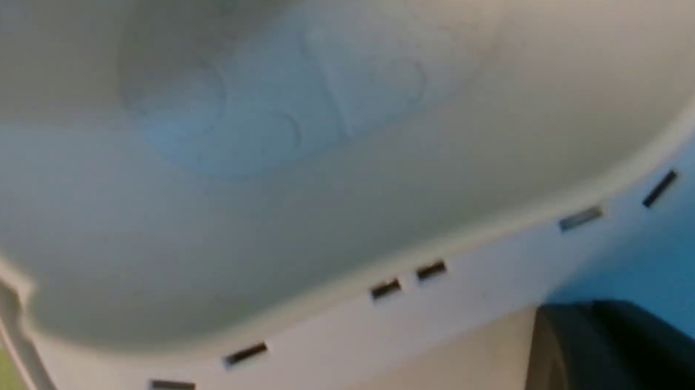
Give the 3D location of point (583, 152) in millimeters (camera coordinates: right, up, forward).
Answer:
(23, 4, 65)

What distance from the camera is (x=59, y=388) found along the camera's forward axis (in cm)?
12.1

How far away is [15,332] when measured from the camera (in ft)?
0.460

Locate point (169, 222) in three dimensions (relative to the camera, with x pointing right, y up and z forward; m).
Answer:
(-0.023, -0.004, 0.088)

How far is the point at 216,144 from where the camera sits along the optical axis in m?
0.108

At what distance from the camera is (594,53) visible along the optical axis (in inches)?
2.82

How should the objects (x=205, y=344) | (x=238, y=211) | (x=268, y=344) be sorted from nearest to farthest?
(x=205, y=344), (x=238, y=211), (x=268, y=344)

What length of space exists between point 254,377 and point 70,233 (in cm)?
5.9

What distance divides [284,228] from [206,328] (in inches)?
1.09

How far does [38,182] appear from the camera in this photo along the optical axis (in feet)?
0.226

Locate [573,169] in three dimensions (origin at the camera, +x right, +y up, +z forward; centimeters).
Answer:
(2.1, 0.2, 6.4)

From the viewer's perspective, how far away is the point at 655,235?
0.120m

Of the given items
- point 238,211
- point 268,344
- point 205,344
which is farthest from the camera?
point 268,344

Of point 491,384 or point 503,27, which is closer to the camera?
point 503,27

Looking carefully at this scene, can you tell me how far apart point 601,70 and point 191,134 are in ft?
0.208

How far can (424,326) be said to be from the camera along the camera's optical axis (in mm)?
121

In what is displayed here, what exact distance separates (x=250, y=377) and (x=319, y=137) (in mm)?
45

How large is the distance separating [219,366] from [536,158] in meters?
0.072

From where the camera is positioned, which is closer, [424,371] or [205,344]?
[205,344]

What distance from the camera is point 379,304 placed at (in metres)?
0.119

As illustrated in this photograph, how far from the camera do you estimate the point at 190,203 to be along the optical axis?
0.096 m

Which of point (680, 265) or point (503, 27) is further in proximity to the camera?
point (680, 265)

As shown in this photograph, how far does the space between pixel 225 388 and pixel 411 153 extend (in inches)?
2.19
